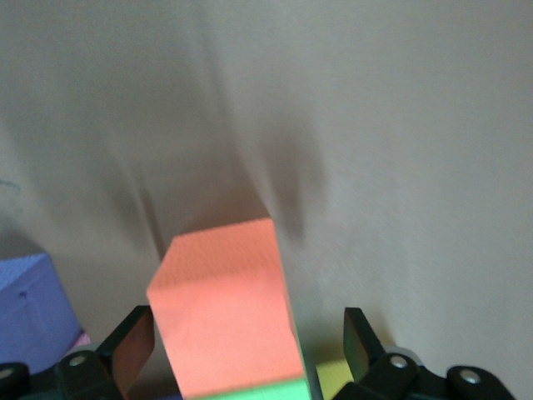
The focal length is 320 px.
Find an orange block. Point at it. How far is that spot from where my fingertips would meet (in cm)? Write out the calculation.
Where the fingertips would meet: pixel (248, 325), depth ≈ 16.4 cm
Orange block: pixel (225, 312), depth ≈ 13.5 cm
Ahead = object depth − fingertip depth = 13.5 − 16.4 = -2.9 cm
Right of the fingertips ≈ -0.8 cm
Down from the fingertips ≈ -1.6 cm
Straight-line distance = √(ahead² + right² + down²) = √((-2.9)² + (-0.8)² + (-1.6)²) = 3.4 cm
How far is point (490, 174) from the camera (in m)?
0.187
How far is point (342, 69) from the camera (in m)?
0.165
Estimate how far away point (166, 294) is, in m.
0.131
